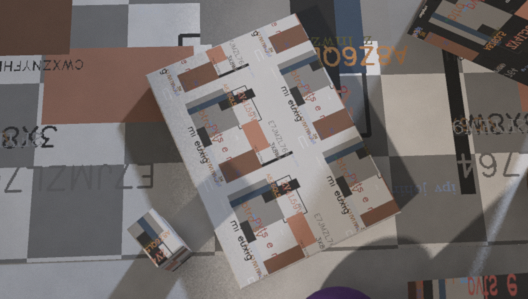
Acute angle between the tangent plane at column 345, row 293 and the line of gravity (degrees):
29 deg
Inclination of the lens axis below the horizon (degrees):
75 deg
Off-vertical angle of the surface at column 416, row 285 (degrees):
0 deg
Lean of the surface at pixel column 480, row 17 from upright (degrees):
0 deg
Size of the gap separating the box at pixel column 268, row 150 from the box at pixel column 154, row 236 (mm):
16 mm
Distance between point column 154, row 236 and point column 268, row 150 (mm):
89 mm
